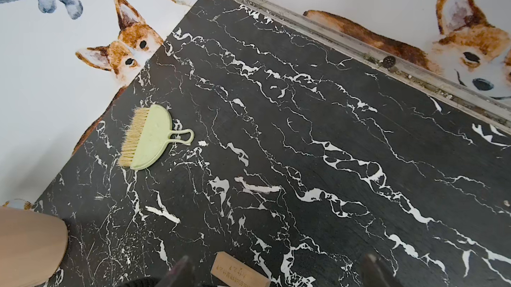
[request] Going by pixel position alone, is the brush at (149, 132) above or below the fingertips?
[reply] above
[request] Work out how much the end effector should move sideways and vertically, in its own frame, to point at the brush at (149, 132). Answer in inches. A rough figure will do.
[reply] left: 10 inches, then down: 4 inches
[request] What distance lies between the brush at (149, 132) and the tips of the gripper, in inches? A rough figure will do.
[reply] approximately 17 inches
